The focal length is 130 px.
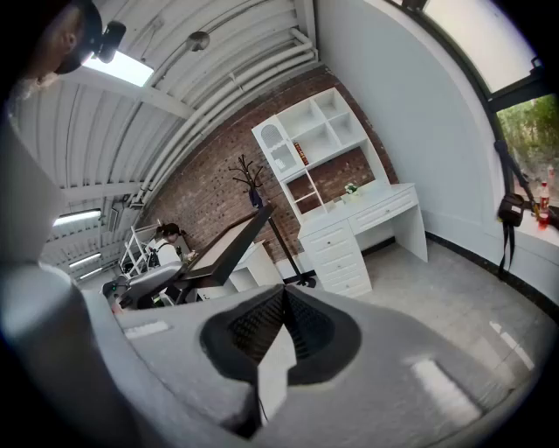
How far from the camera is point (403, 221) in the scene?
112.4 centimetres

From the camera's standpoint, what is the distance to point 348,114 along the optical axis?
1091mm

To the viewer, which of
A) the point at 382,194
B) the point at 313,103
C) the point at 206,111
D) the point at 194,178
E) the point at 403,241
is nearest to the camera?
the point at 382,194

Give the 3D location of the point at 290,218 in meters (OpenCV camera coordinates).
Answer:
(0.115, -0.036, 1.767)

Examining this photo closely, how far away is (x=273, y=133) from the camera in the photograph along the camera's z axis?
1.263 metres

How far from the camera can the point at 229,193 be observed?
1.889m

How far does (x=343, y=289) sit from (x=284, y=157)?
1423mm

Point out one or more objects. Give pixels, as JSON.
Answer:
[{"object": "person", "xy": [167, 240]}]

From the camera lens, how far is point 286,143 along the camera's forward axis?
1.257m

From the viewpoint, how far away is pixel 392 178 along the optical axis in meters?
1.379

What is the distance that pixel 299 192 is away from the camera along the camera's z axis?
5.460 feet

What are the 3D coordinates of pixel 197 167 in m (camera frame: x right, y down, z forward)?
(-1.419, -0.901, 1.927)

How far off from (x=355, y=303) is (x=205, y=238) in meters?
2.549

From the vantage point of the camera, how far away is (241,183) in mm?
1812

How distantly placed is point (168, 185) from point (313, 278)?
3197 millimetres

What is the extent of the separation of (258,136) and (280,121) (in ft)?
1.068

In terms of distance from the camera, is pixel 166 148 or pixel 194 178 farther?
pixel 194 178

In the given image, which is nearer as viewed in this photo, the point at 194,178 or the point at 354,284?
the point at 354,284
